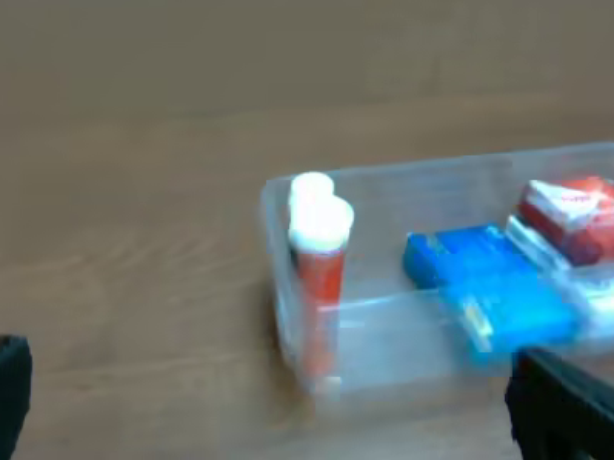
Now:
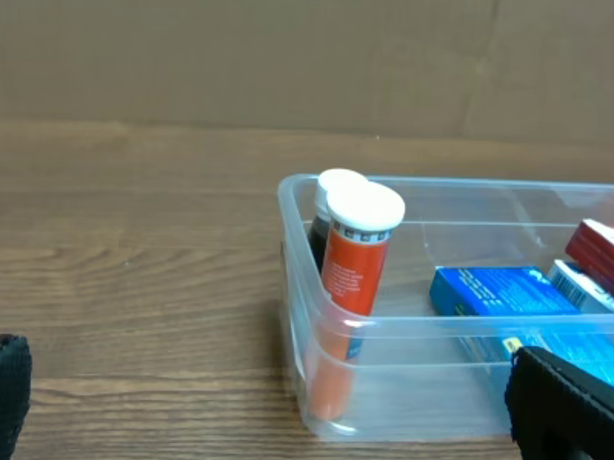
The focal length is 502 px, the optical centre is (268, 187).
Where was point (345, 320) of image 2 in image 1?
[320, 308]
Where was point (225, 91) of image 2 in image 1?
[208, 78]
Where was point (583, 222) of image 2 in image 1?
[529, 183]
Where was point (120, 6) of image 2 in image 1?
[100, 14]
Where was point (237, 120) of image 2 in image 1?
[223, 103]
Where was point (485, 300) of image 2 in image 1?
[446, 262]
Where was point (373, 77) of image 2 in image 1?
[345, 47]
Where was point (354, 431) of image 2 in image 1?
[341, 383]
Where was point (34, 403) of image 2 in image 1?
[87, 390]
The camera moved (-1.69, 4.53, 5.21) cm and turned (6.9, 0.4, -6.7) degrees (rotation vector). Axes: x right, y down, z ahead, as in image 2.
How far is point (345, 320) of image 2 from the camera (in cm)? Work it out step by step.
Match in image 1: (320, 308)
Lens distortion: small
Corrected for the turn = (320, 308) rotated by (-6.9, -0.4, 6.7) degrees = (300, 379)
Disparity in y = 379 - 320 = 59 px
Pixels from centre = 379 - 187 = 192 px
Depth = (focal length * move down - pixels from centre * move ahead) / disparity = (502 * 4.53 - 192 * 5.21) / 59 = (2274.06 - 1000.32) / 59 = 1273.74 / 59 = 21.6 cm
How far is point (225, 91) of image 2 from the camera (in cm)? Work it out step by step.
Match in image 1: (208, 78)
Lens distortion: small
Corrected for the turn = (208, 78) rotated by (-6.9, -0.4, 6.7) degrees = (215, 133)
Disparity in y = 133 - 91 = 42 px
Pixels from centre = 133 - 187 = -54 px
Depth = (focal length * move down - pixels from centre * move ahead) / disparity = (502 * 4.53 - (-54) * 5.21) / 42 = (2274.06 - (-281.34)) / 42 = 2555.4 / 42 = 60.8 cm
